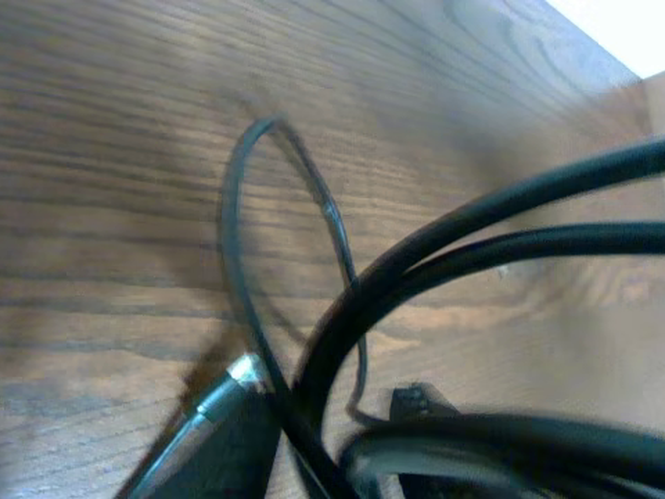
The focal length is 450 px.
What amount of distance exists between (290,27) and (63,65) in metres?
0.12

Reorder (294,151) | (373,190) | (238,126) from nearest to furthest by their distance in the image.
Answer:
1. (238,126)
2. (294,151)
3. (373,190)

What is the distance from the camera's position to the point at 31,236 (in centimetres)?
15.6

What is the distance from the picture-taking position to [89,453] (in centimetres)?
15.7

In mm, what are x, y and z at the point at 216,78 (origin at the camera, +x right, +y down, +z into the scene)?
(-55, -82, 214)

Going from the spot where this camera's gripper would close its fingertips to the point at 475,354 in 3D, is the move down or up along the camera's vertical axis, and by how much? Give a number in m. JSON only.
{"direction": "down", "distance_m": 0.039}

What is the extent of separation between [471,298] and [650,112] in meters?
0.64

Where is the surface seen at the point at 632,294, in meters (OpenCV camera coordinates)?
(0.362, 0.054, 0.536)

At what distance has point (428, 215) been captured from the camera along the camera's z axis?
0.30 metres

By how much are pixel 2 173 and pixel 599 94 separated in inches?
25.71

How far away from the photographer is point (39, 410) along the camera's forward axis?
0.15 metres

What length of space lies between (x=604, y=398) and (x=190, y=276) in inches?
17.05

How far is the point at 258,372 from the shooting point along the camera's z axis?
8.03 inches

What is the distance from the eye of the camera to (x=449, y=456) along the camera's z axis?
0.216ft

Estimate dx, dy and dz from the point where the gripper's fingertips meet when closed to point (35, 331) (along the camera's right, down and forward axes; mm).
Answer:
(-101, -6, 58)

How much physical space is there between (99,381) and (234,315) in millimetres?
59

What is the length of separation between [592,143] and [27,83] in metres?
0.56

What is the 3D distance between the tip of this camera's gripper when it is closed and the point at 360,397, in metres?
0.15

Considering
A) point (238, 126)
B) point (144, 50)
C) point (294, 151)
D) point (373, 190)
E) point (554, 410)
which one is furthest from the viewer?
point (554, 410)

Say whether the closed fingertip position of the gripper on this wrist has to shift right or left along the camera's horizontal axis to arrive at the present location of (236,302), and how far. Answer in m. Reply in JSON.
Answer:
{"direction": "left", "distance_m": 0.043}

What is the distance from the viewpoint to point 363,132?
275mm

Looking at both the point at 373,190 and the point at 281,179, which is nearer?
the point at 281,179

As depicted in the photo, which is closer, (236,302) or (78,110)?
(78,110)

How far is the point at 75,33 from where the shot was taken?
176 mm

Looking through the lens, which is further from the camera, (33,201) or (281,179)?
(281,179)

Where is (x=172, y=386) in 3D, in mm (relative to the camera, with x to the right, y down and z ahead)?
(-64, 54, 179)

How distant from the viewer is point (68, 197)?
0.17 m
